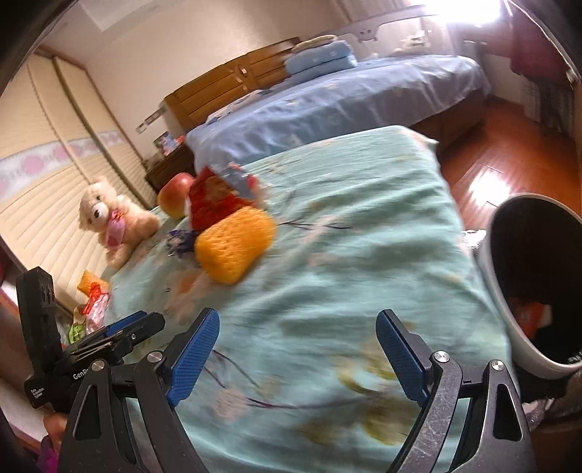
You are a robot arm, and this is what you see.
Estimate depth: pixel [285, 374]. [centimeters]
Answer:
13.8 cm
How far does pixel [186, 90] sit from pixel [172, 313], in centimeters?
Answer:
252.4 cm
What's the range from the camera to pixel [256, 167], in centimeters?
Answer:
41.3 cm
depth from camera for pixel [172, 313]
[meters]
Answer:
0.233 m
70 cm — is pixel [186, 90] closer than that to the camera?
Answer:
nope
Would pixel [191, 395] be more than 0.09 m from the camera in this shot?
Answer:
yep
